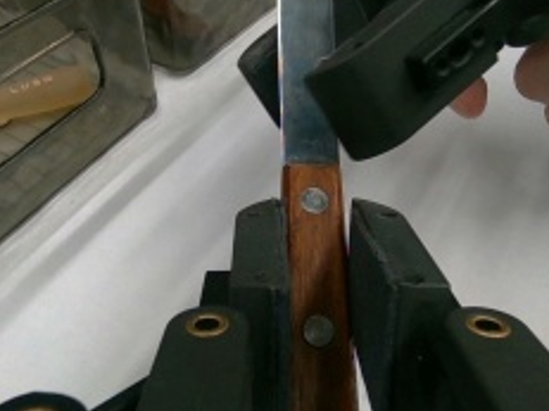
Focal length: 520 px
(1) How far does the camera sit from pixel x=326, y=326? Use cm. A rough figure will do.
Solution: 9 cm.
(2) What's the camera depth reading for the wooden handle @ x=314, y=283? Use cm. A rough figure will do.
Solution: Depth: 9 cm.
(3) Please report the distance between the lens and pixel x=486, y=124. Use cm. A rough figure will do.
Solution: Approximately 27 cm.
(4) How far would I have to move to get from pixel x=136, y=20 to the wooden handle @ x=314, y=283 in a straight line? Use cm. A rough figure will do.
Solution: The distance is about 18 cm.
